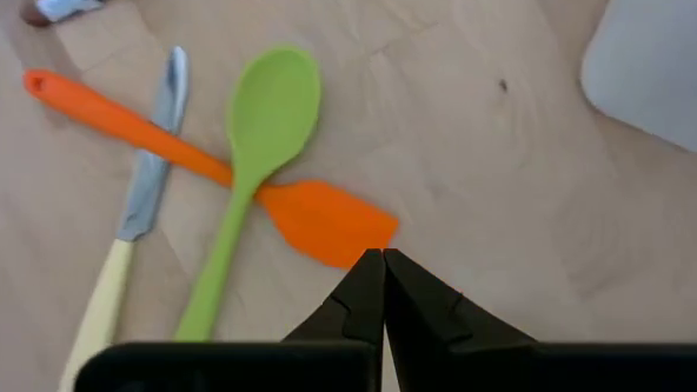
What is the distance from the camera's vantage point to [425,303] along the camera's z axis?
72 millimetres

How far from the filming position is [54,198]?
0.215 m

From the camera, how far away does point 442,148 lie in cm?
21.0

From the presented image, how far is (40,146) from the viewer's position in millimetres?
213

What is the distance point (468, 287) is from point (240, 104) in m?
0.158

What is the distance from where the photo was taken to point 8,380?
222mm

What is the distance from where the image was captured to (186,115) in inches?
8.30

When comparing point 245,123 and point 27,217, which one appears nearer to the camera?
point 245,123

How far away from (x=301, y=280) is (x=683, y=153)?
22.0cm

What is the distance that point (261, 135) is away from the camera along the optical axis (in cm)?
19.6

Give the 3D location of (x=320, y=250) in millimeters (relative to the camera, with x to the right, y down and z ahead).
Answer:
(-16, 30, 213)

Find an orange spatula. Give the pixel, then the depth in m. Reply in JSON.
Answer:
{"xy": [200, 161], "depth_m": 0.206}

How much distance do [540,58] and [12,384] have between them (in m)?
0.357

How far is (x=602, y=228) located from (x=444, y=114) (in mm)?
108

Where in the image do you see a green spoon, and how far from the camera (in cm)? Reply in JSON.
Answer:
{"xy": [247, 172], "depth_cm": 19.8}

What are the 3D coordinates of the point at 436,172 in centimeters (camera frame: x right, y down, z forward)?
(4.8, -1.3, 21.1)

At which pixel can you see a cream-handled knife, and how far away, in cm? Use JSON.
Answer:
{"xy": [124, 261], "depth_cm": 21.2}

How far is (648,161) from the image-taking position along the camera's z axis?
210 mm
